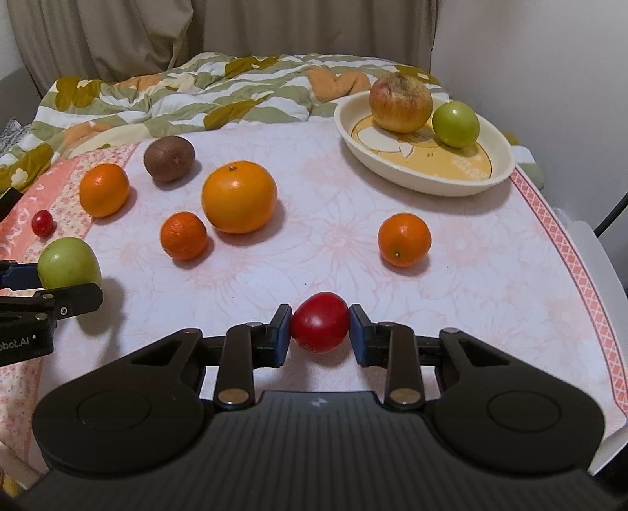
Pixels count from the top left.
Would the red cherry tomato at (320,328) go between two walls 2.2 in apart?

Yes.

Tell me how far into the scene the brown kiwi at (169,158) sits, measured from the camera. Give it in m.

0.245 m.

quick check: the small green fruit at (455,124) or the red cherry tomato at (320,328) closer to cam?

The red cherry tomato.

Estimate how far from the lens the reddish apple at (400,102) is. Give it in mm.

269 mm.

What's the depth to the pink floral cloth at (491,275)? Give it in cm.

19.9 cm.

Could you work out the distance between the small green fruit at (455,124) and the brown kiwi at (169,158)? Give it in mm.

295 mm.

